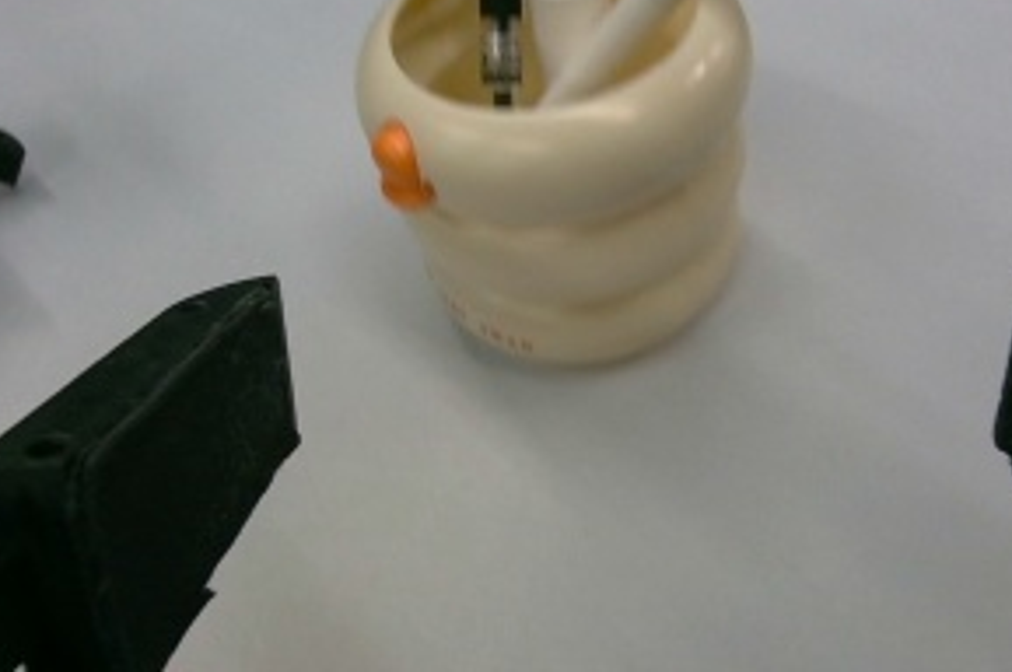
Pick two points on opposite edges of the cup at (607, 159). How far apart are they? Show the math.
Actual size ~ 9.6 cm
Edges: (371, 145), (741, 168)
Size in pixels = sqrt((741 - 371)**2 + (168 - 145)**2) = 371 px
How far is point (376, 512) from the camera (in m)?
0.22
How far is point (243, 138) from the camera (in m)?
0.33
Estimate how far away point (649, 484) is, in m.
0.21
